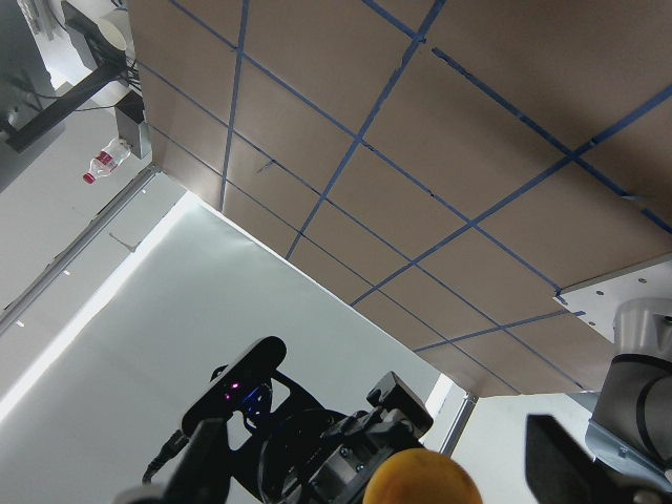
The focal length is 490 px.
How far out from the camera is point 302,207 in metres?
1.138

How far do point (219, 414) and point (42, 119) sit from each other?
1082 mm

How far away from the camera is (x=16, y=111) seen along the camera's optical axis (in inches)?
45.12

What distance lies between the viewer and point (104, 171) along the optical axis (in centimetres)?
143.5

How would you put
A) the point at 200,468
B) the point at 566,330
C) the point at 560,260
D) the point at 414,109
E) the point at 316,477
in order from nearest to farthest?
the point at 200,468, the point at 316,477, the point at 414,109, the point at 560,260, the point at 566,330

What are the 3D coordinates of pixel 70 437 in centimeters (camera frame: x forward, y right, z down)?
(213.8, -117.5, 81.5)

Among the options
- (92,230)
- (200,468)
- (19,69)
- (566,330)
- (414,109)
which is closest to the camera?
(200,468)

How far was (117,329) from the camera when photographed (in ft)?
7.550

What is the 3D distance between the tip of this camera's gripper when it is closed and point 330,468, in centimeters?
10.2

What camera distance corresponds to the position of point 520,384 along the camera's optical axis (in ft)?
4.100

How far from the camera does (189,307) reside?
93.63 inches

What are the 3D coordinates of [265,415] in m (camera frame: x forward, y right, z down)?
(0.331, -0.050, 0.111)

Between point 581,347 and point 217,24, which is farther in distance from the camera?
point 581,347

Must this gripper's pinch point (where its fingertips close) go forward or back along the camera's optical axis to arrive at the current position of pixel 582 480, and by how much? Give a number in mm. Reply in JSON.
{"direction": "back", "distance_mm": 50}

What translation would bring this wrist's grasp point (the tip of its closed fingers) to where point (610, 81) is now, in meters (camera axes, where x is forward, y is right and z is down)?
(0.345, 0.271, -0.235)

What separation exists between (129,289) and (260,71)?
6.049 feet

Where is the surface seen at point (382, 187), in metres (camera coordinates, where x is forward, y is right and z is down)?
(0.890, 0.081, -0.118)

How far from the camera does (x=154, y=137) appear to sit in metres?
1.294

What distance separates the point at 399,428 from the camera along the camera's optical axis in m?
0.234

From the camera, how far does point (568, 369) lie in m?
1.042

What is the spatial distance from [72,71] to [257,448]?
140.6 cm

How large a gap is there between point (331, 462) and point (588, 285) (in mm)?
662

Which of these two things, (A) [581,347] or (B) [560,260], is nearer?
(B) [560,260]

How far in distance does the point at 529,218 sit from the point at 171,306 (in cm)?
198.7

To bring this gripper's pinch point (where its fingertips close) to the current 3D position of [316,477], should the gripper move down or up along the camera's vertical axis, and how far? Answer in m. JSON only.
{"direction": "down", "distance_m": 0.056}

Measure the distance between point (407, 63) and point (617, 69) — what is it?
24.7 centimetres

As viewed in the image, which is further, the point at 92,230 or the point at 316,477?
the point at 92,230
